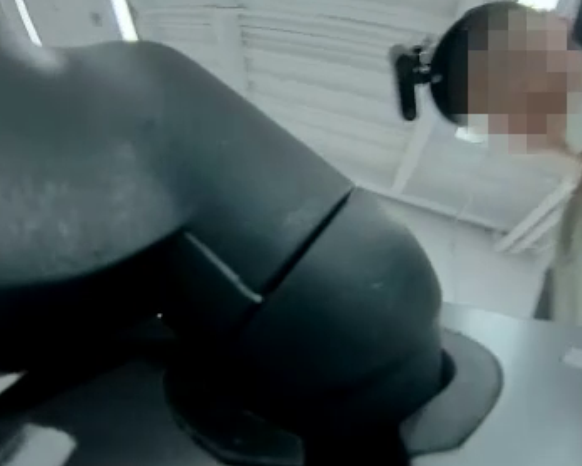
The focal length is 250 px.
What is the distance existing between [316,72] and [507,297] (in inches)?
99.64

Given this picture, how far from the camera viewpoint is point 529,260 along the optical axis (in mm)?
1891

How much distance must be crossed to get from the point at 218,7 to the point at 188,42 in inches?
30.10

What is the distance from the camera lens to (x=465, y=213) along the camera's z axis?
84.02 inches

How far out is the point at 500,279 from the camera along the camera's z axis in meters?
1.897

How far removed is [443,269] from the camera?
2.092m

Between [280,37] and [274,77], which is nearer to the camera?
[280,37]

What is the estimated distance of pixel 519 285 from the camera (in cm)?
182.0

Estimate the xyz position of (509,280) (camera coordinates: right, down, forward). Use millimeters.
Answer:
(1919, 550, 1867)

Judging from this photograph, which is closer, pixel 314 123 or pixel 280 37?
pixel 280 37

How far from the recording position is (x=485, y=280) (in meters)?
1.928

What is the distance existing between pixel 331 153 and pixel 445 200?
1.248m

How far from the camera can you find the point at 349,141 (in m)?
2.174

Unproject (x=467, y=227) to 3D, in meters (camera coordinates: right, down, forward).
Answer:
(1.757, 0.023, 2.232)

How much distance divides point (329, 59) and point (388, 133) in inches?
31.42

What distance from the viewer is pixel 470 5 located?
72.3 cm

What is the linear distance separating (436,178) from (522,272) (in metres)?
1.239

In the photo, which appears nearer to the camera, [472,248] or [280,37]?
[280,37]

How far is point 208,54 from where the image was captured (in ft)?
6.338

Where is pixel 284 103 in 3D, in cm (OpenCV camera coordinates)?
(-8.2, -117.4, 210.0)

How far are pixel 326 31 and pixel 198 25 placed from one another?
120.7 centimetres
